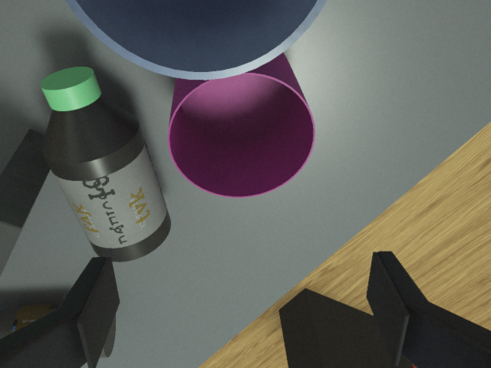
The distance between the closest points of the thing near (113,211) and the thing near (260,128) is 0.9 in.
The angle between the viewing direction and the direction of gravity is 39 deg.
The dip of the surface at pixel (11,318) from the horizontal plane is 90 deg.
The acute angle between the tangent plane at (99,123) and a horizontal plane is 53 deg.
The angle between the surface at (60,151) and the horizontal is 42 deg.
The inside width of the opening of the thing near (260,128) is 3.1 in.
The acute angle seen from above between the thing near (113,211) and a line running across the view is 83 deg.
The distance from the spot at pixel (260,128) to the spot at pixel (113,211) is 4.6 in.
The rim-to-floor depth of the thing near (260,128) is 2.6 in.
